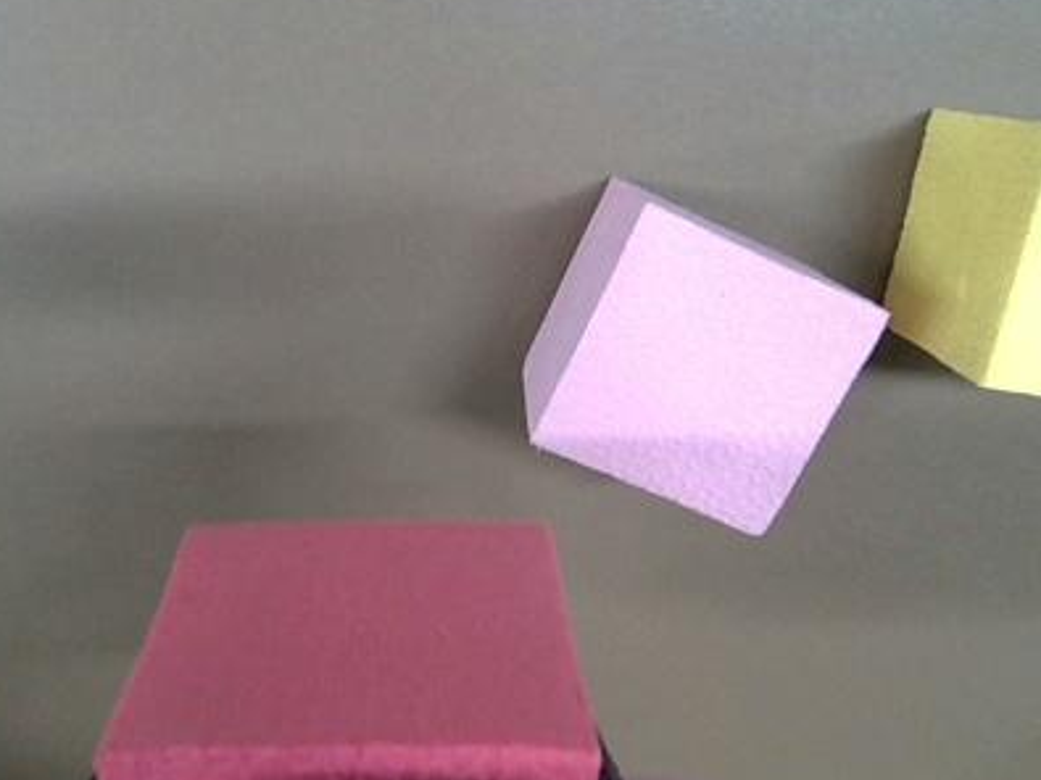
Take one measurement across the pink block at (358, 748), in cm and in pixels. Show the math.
Physical size ≈ 5.7 cm
Edges: (101, 748), (596, 748)
Size in pixels = 596 − 101 = 495 px
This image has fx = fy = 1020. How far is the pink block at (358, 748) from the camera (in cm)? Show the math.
Depth = focal length × physical size ÷ size in pixels = 1020 × 5.7 ÷ 495 = 11.7 cm
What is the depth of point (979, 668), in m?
0.313
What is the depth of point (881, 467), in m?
0.296
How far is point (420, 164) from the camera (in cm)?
27.8
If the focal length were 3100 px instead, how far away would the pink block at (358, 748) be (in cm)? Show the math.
Depth = focal length × physical size ÷ size in pixels = 3100 × 5.7 ÷ 495 = 35.7 cm
